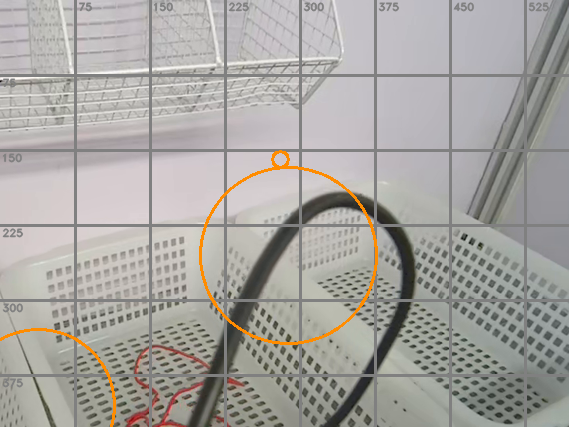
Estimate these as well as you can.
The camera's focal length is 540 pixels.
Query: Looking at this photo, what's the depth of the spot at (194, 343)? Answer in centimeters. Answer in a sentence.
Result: Relative to the camera, the spot at (194, 343) sits at a depth of 58.1 cm.
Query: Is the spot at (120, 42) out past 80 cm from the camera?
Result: no
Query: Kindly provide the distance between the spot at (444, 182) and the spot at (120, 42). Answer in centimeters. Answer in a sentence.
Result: The distance from the spot at (444, 182) to the spot at (120, 42) is 52.9 cm.
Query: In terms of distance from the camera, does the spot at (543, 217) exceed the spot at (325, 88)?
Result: yes
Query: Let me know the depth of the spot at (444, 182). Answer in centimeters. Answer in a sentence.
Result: Relative to the camera, the spot at (444, 182) sits at a depth of 87.4 cm.
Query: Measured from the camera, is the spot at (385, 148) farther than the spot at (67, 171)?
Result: yes
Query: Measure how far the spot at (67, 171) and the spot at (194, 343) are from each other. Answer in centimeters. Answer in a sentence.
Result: The estimated distance from the spot at (194, 343) to the spot at (67, 171) is 22.4 cm.
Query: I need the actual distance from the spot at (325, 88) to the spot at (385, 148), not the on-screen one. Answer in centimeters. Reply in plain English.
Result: Straight-line distance, the spot at (325, 88) to the spot at (385, 148): 13.9 cm.
